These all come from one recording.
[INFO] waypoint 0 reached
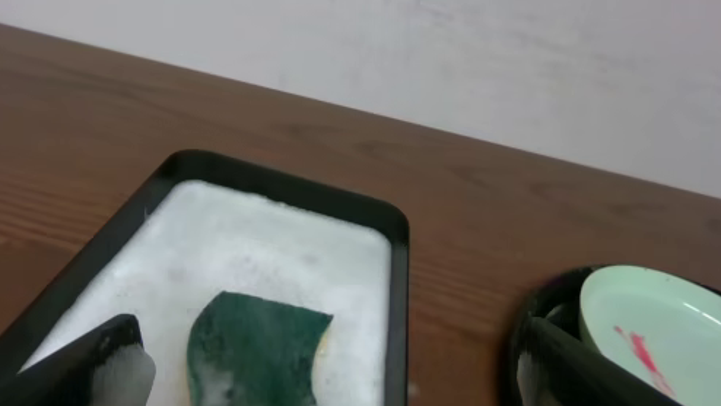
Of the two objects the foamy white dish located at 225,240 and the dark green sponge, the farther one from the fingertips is the foamy white dish.
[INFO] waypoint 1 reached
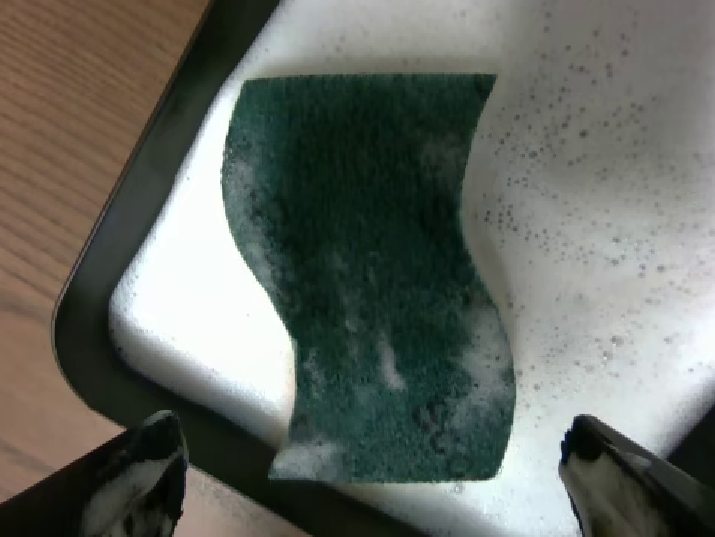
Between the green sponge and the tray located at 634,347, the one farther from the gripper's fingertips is the tray.
